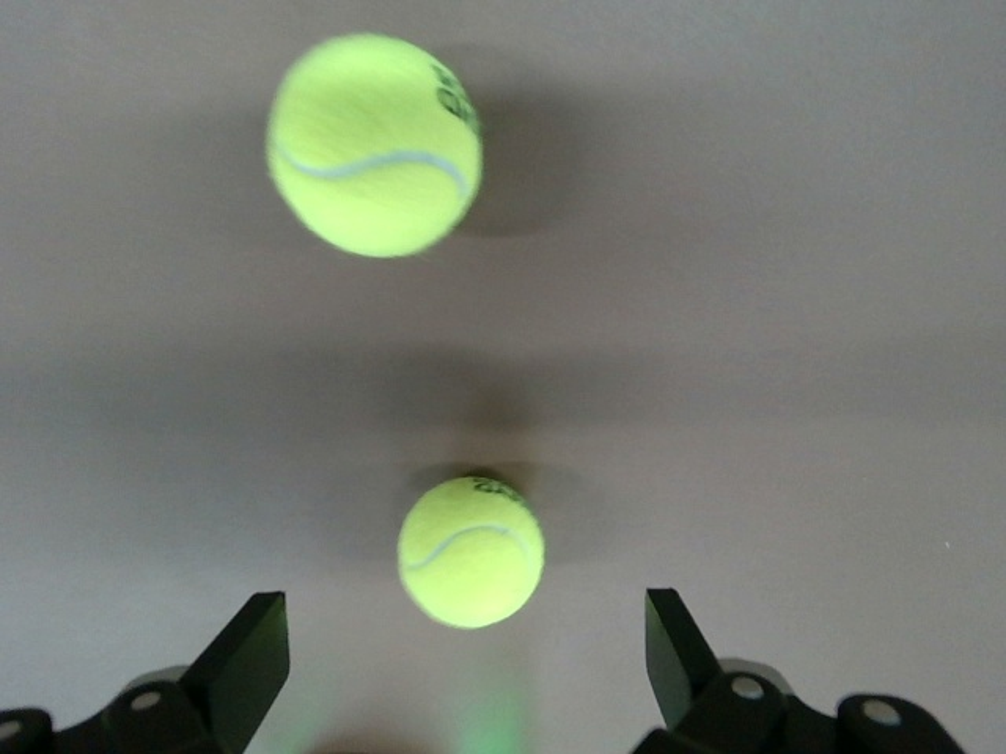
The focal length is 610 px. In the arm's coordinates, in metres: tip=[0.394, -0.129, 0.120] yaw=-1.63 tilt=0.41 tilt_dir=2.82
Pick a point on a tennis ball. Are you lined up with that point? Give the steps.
Tennis ball: pixel (371, 140)
Spot straight below the gripper: (511, 374)
Error right in the image ≈ -0.035 m
Error up in the image ≈ 0.107 m
Image right, in the arm's axes = (cos(yaw), sin(yaw)) = (cos(-1.63), sin(-1.63)) = (-0.059, -0.998)
Image up, in the arm's axes = (-sin(yaw), cos(yaw)) = (0.998, -0.059)
Move = error right × image right + error up × image up = -0.035 × (-0.059, -0.998) + 0.107 × (0.998, -0.059) = (0.109, 0.029) m
New position = tip + move = (0.394, -0.129) + (0.109, 0.029) = (0.503, -0.100) m
Length of the move = √(0.109² + 0.029²) = 0.113 m
Lined up (within 0.02 m)? 0.113 ≥ 0.02, so no
